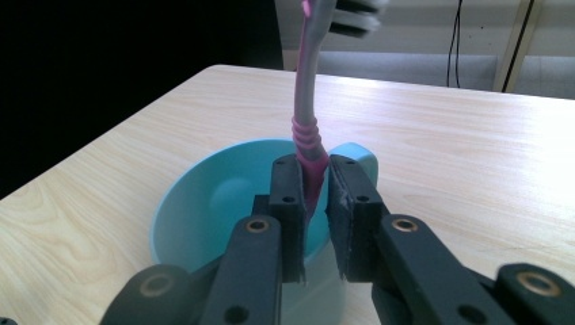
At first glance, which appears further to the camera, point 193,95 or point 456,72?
point 456,72

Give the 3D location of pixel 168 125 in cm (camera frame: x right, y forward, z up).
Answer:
(-16.4, 40.8, 5.1)

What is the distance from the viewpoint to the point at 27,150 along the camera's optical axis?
2.759 ft

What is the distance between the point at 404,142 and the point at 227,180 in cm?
19.0

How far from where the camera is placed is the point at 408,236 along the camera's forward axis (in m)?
0.066

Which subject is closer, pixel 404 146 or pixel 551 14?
pixel 404 146

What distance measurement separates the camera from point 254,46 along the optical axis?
1.371 meters

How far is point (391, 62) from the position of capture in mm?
1469

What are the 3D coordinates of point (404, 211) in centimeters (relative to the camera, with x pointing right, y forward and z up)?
(9.0, 22.6, -3.8)

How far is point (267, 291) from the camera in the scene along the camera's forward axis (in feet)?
0.168

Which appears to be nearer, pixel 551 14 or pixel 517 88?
pixel 551 14

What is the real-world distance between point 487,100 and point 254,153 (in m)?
0.275

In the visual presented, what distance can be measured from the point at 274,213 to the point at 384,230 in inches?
1.07

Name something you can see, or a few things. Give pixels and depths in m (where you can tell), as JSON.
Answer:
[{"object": "pink-and-grey toothbrush", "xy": [308, 115]}, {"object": "teal cup", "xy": [195, 217], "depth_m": 0.156}]

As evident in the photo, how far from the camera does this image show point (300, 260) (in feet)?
0.262

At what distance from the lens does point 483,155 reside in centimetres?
25.2

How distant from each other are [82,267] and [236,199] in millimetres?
175

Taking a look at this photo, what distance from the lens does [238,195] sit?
0.574 ft
